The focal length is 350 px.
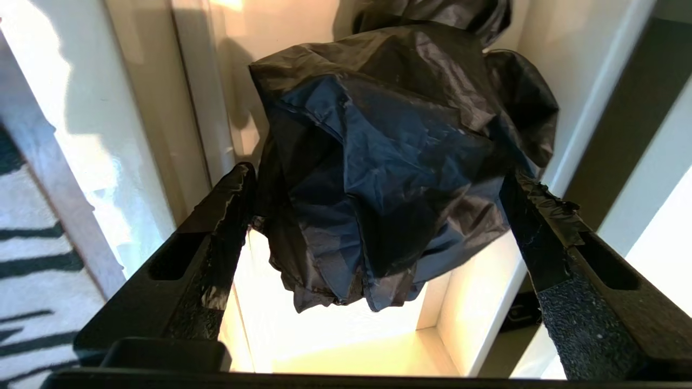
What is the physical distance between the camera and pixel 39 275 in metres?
0.538

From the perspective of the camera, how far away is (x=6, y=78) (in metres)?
0.390

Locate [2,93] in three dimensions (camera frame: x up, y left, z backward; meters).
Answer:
(0.118, 0.398, -0.397)

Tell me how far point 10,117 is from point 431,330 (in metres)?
0.559

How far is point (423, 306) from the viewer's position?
0.373 metres

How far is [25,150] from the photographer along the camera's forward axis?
43.6 centimetres

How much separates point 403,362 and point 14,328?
2.163 ft

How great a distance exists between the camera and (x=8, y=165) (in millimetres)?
440

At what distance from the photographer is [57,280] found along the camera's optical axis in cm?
55.3

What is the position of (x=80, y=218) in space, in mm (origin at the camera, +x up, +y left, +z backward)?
(-33, 396, -509)

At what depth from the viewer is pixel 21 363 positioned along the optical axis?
0.626 metres

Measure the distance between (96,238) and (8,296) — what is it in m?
0.172

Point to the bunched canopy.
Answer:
[400,156]

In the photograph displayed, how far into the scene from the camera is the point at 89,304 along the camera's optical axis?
599 millimetres

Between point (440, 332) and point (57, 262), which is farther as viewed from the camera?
point (57, 262)

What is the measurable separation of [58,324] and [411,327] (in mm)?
621
